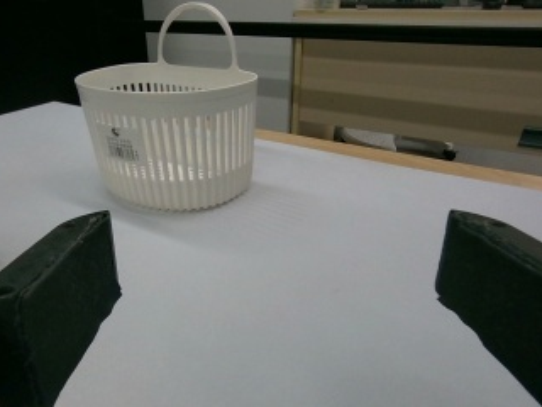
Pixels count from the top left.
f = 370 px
Operator: I need the width of the white basket at column 170, row 112. Answer in inches. Round it. Tell me briefly.
Robot: Best guess: 6 in.
Operator: For this image, determine the depth of the white basket at column 170, row 112. Answer in inches. Round it. Answer in a sentence.
Robot: Its depth is about 10 in.
